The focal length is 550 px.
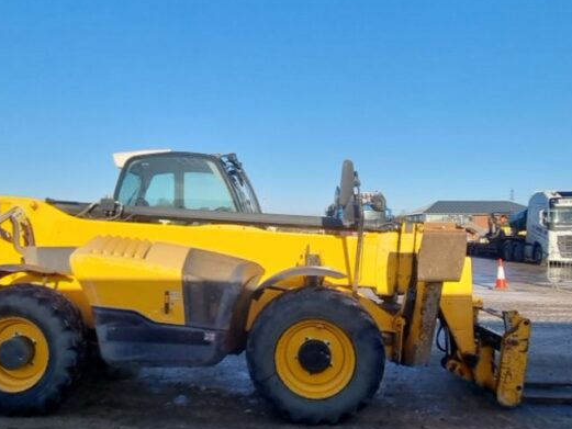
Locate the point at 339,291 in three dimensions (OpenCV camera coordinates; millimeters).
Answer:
(425, 611, 4384)

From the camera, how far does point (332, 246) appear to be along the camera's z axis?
465 centimetres

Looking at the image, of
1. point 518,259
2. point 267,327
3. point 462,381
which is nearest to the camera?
point 267,327

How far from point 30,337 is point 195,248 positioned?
1.48 metres

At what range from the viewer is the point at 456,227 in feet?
15.4

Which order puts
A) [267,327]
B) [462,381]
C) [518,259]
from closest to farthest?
[267,327]
[462,381]
[518,259]

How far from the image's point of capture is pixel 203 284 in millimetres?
4296

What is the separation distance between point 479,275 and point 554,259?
232 inches

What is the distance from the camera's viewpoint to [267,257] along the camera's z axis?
4.58m

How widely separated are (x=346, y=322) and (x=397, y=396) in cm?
132

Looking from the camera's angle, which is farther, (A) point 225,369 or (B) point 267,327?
(A) point 225,369

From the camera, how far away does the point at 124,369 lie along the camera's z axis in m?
5.64

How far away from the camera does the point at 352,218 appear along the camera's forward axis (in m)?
4.44

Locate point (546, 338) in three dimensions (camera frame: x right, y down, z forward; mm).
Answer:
(3693, 1765, 7926)

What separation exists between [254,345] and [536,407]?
258cm

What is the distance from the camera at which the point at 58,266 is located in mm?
4531

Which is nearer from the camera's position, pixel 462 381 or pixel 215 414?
pixel 215 414

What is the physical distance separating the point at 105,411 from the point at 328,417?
1827 millimetres

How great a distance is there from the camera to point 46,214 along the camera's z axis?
4.65 m

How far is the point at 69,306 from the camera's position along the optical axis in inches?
172

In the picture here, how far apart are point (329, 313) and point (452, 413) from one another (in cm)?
146

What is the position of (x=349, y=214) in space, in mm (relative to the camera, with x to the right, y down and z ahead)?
(504, 1, 4390)
